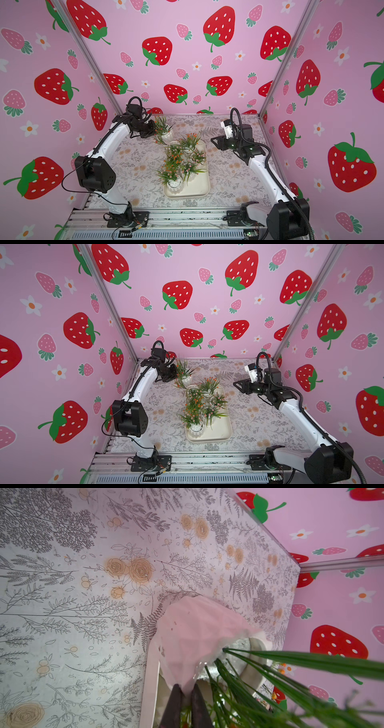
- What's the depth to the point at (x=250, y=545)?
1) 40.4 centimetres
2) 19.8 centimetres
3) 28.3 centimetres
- 1) 40.4 centimetres
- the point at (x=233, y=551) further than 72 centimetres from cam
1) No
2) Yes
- 1) No
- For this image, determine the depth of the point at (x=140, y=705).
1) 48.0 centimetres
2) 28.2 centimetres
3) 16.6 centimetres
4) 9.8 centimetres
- 2) 28.2 centimetres
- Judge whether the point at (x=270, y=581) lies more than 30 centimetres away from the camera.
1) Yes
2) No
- 1) Yes
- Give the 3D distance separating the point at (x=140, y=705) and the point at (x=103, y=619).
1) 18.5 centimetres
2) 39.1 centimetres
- 1) 18.5 centimetres
